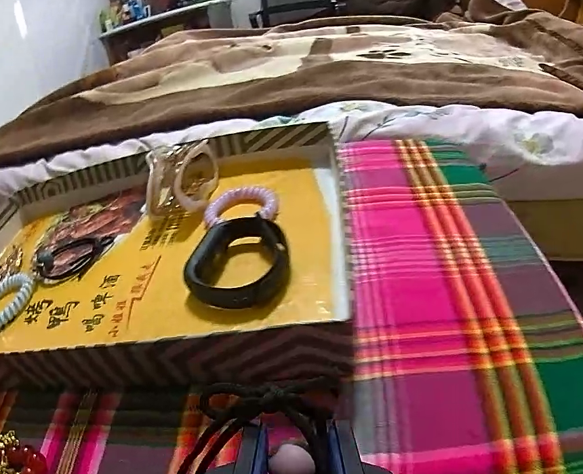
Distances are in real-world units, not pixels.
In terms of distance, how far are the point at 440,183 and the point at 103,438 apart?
0.909 ft

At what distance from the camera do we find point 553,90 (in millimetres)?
711

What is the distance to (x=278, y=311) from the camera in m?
0.21

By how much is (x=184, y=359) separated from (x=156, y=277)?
0.09 m

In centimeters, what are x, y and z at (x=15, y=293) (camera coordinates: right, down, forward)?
(-21.1, 3.1, 26.8)

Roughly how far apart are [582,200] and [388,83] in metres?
0.40

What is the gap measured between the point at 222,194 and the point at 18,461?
22.1 centimetres

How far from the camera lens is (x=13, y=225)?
361 millimetres

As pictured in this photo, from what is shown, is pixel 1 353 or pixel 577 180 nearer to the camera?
pixel 1 353

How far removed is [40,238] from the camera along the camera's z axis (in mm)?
333

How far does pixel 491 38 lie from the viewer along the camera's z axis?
1.29 m

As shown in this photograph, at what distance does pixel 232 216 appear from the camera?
0.959 feet

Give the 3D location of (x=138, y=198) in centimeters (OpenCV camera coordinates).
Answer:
(-13.2, -3.8, 34.9)

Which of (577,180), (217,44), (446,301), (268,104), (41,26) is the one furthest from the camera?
(41,26)

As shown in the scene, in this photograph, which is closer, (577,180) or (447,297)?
(447,297)

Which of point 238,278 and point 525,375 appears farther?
point 238,278

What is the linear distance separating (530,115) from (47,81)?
211.1cm

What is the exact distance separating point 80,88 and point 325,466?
1.16 metres

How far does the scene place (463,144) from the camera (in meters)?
0.55

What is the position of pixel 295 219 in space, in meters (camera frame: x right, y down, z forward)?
(0.003, -0.012, 0.280)

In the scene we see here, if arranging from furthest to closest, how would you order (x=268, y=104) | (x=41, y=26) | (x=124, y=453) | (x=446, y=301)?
(x=41, y=26), (x=268, y=104), (x=446, y=301), (x=124, y=453)

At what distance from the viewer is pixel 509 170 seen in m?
0.54

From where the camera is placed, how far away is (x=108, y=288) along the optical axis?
0.25 m
